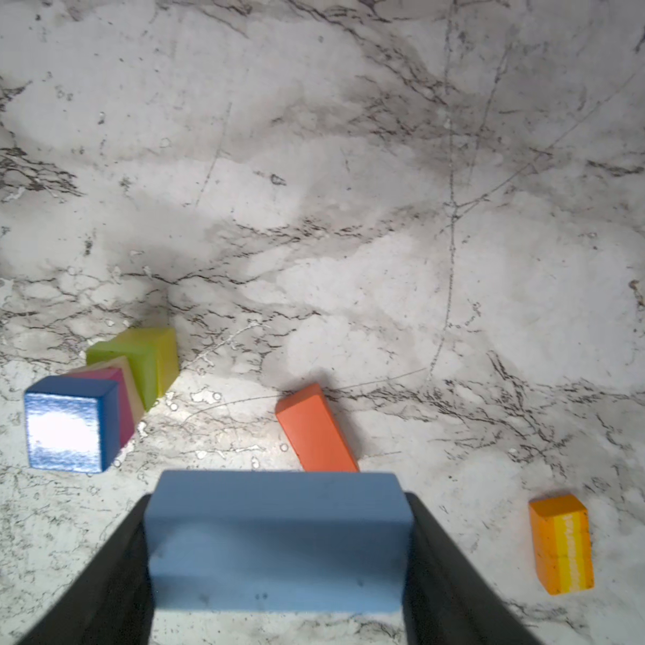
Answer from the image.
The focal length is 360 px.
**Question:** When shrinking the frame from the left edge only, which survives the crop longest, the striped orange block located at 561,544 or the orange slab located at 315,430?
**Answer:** The striped orange block

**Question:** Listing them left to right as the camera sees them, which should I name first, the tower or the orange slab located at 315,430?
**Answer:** The tower

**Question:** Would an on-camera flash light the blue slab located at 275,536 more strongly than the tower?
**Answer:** Yes

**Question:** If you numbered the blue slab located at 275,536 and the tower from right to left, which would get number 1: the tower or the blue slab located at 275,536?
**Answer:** The blue slab

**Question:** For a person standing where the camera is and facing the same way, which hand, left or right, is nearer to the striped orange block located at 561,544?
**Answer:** Right

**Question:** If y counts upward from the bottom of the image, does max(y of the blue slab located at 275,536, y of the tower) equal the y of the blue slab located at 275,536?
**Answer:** No

